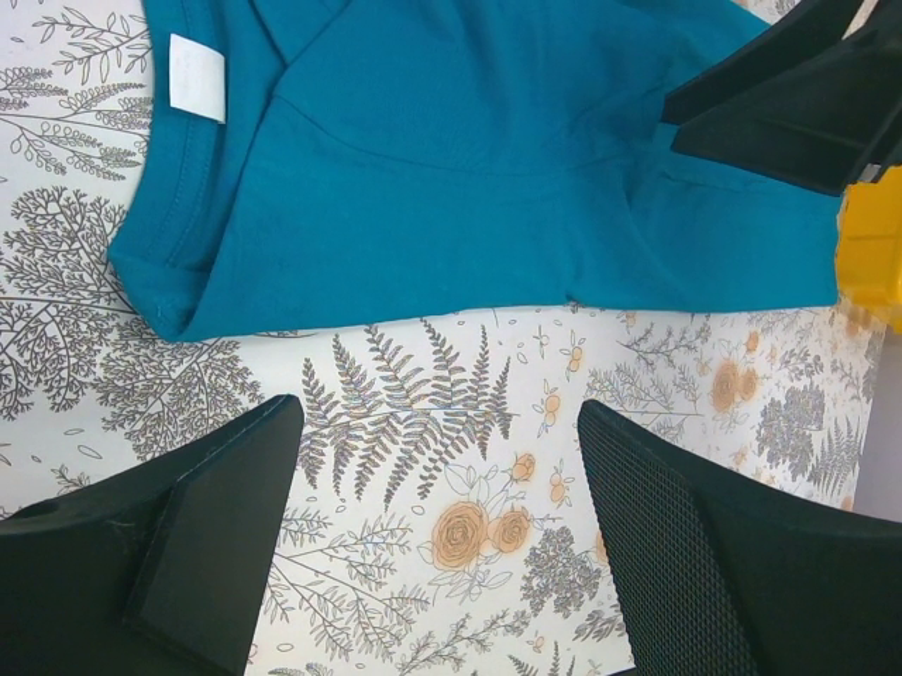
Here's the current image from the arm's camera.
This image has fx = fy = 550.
Suppose a check flags an error unless the small white neck label at pixel (195, 64) sits right of the gripper from the camera's view. Would the check pass?
no
If air were blown at the small white neck label at pixel (195, 64) from the photo's middle outward, which way would the small white neck label at pixel (195, 64) be pushed, right or left?
left
